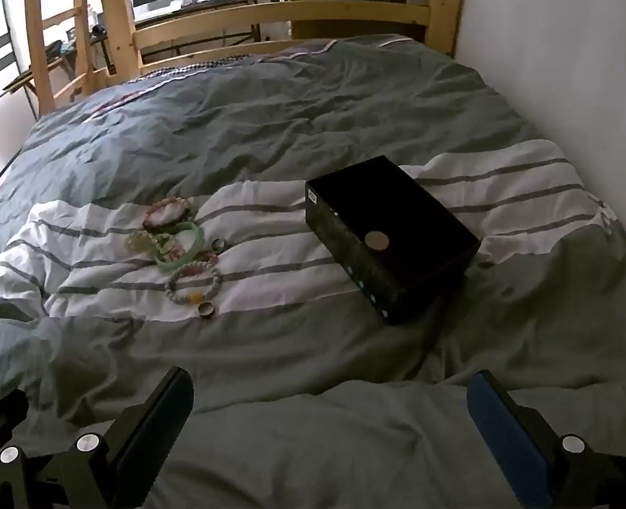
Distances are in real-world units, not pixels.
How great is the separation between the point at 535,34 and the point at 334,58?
494mm

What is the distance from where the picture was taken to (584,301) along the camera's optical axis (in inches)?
11.47

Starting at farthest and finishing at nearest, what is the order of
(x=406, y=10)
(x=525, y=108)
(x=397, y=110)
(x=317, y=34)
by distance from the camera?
1. (x=317, y=34)
2. (x=406, y=10)
3. (x=525, y=108)
4. (x=397, y=110)

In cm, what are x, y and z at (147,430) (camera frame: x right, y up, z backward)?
(-4.6, -4.6, -7.2)

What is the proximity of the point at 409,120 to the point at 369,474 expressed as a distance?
1.804ft

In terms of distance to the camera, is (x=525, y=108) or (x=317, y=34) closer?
(x=525, y=108)

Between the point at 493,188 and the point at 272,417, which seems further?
the point at 493,188

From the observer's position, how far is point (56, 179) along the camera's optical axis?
54.3cm

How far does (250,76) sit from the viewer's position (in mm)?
663

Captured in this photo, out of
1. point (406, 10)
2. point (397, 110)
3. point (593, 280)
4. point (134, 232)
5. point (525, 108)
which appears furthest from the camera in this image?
point (406, 10)

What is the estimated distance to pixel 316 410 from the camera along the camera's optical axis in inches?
8.08

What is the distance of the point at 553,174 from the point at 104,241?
0.667m

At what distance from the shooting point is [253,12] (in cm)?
84.1

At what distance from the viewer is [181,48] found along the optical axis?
1.794 meters

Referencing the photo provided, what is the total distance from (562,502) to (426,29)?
123.3cm

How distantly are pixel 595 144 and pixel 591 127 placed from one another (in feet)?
0.117

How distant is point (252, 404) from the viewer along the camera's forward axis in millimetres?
237

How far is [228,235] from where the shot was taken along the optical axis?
0.414 meters

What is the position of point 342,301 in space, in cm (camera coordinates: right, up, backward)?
(3.2, -5.0, -35.2)

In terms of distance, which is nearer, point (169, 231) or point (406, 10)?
point (169, 231)

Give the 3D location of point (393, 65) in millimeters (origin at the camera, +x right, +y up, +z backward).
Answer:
(176, 437, -658)

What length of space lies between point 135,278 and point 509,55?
0.946 metres

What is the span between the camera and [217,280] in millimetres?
375
